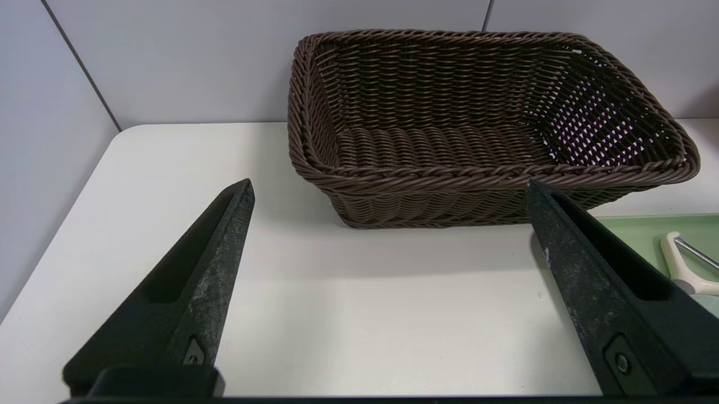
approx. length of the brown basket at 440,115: 0.29 meters
